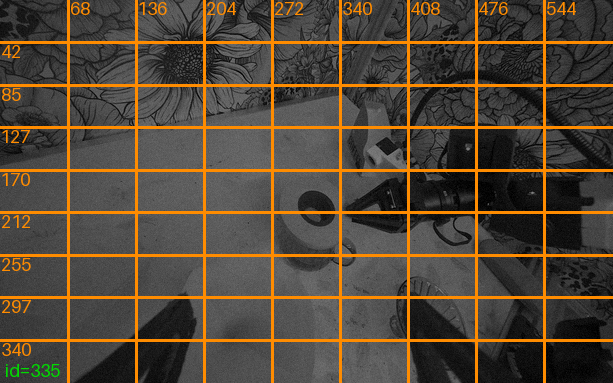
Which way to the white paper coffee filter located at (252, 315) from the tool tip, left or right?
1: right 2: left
2
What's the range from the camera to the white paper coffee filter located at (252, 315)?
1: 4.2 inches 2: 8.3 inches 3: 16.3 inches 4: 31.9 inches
2
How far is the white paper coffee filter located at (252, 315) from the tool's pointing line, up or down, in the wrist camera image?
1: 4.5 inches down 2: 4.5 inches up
1
